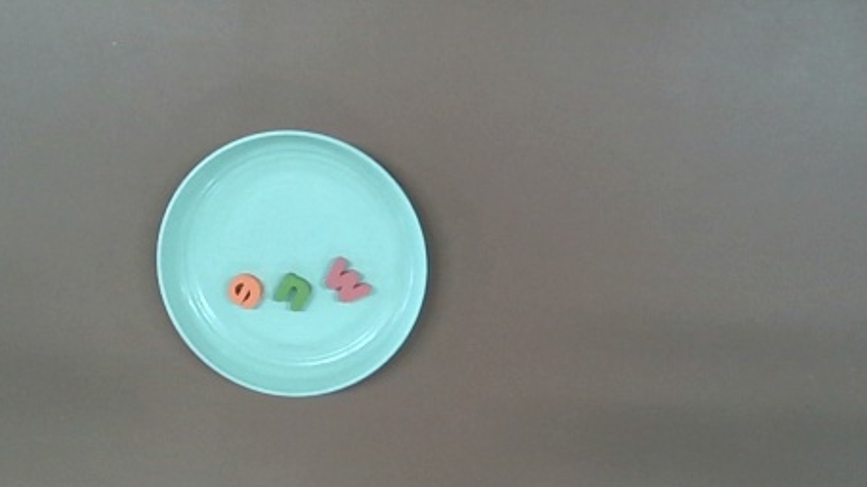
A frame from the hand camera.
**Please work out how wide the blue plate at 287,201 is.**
I'd estimate 0.198 meters.

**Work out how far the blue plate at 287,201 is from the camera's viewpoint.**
Roughly 0.553 meters.

